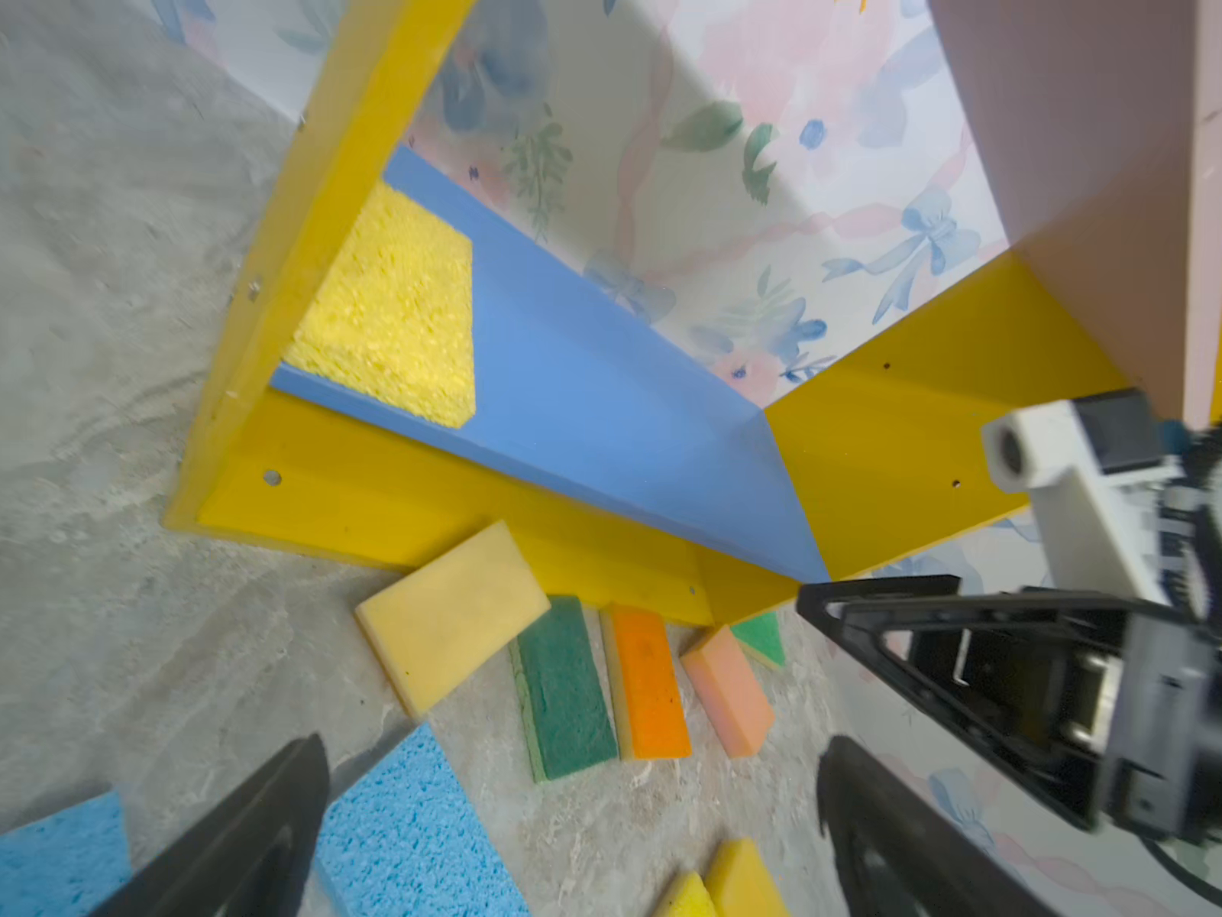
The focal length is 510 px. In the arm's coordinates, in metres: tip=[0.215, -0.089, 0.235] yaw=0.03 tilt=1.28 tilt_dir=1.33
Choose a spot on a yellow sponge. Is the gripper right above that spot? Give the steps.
Yellow sponge: at (382, 335)
Spot straight below the gripper: (216, 870)
Gap right in the picture ~ -0.040 m, after correcting for the viewing angle (in raw pixels, the point is right of the landing spot)
Gap up in the picture ~ 0.155 m
Picture right, in the arm's axes = (cos(yaw), sin(yaw)) = (cos(0.03), sin(0.03)) = (1.000, 0.030)
Picture up, in the arm's axes = (-sin(yaw), cos(yaw)) = (-0.030, 1.000)
Move = gap right * picture right + gap up * picture up = -0.040 * (1.000, 0.030) + 0.155 * (-0.030, 1.000) = (-0.045, 0.154) m
Goal = tip + move = (0.215, -0.089) + (-0.045, 0.154) = (0.170, 0.065) m
Distance to move = sqrt((-0.045)**2 + 0.154**2) = 0.160 m
Lined up (within 0.02 m)? 0.160 >= 0.02, so no
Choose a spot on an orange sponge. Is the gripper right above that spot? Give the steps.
Orange sponge: at (637, 647)
Spot straight below the gripper: (216, 870)
Gap right in the picture ~ 0.269 m
Gap up in the picture ~ 0.159 m
Picture right, in the arm's axes = (cos(yaw), sin(yaw)) = (cos(0.03), sin(0.03)) = (1.000, 0.030)
Picture up, in the arm's axes = (-sin(yaw), cos(yaw)) = (-0.030, 1.000)
Move = gap right * picture right + gap up * picture up = 0.269 * (1.000, 0.030) + 0.159 * (-0.030, 1.000) = (0.264, 0.167) m
Goal = tip + move = (0.215, -0.089) + (0.264, 0.167) = (0.479, 0.078) m
Distance to move = sqrt(0.264**2 + 0.167**2) = 0.312 m
Lined up (within 0.02 m)? 0.312 >= 0.02, so no
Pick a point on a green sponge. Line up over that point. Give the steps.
Green sponge: at (565, 717)
Spot straight below the gripper: (216, 870)
Gap right in the picture ~ 0.185 m
Gap up in the picture ~ 0.088 m
Picture right, in the arm's axes = (cos(yaw), sin(yaw)) = (cos(0.03), sin(0.03)) = (1.000, 0.030)
Picture up, in the arm's axes = (-sin(yaw), cos(yaw)) = (-0.030, 1.000)
Move = gap right * picture right + gap up * picture up = 0.185 * (1.000, 0.030) + 0.088 * (-0.030, 1.000) = (0.182, 0.094) m
Goal = tip + move = (0.215, -0.089) + (0.182, 0.094) = (0.397, 0.005) m
Distance to move = sqrt(0.182**2 + 0.094**2) = 0.205 m
Lined up before moving (within 0.02 m)? 0.205 >= 0.02, so no
